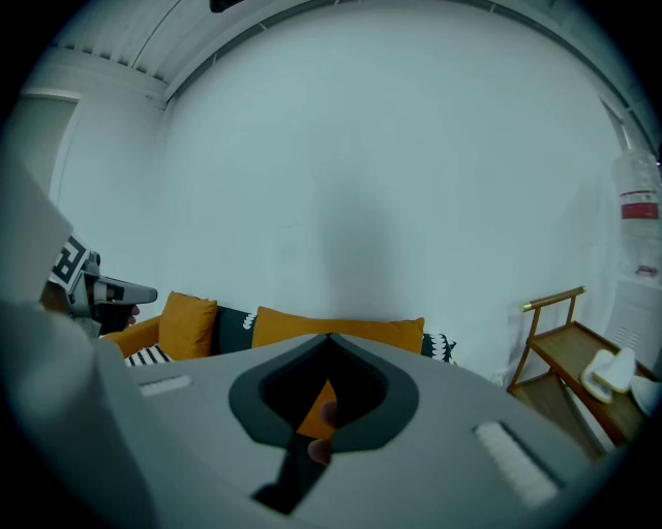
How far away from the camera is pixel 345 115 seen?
42.6cm

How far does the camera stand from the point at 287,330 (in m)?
0.447

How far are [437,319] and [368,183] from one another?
0.480 meters

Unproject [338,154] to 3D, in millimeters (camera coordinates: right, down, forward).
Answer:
(20, -342, 454)

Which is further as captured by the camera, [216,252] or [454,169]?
[216,252]

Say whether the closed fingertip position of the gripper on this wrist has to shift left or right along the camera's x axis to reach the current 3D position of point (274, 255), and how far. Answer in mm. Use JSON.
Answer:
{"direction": "left", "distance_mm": 212}

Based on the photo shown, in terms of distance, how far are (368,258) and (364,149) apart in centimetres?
34.8

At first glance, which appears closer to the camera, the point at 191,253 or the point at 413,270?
the point at 413,270

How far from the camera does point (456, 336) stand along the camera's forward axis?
410 mm

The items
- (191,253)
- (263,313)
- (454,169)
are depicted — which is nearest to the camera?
(454,169)

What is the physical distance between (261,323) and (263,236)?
1.066ft

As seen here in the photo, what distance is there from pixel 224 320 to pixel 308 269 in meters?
0.518

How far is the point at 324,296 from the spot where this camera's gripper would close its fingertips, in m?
0.429

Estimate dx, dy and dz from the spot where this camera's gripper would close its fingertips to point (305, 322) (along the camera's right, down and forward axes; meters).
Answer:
(-0.075, 0.142, 0.347)

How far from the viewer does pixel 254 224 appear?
1.911ft

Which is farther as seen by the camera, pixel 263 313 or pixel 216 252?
pixel 216 252

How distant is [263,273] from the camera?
0.596 meters

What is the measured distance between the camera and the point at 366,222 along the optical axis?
1.508 feet

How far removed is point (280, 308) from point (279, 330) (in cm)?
14.8

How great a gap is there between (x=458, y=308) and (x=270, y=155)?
34.13 inches

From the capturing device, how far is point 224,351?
1.965 feet

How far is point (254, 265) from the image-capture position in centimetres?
60.5

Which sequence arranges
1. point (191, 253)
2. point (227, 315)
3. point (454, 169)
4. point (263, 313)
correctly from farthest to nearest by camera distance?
point (191, 253) → point (227, 315) → point (263, 313) → point (454, 169)

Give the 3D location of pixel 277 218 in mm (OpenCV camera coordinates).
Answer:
(-202, -150, 548)

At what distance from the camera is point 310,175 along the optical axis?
1.612 ft

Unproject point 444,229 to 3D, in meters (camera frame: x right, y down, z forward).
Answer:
(0.325, -0.086, 0.395)

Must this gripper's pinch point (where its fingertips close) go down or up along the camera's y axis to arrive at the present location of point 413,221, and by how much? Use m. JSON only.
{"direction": "up", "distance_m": 0.163}
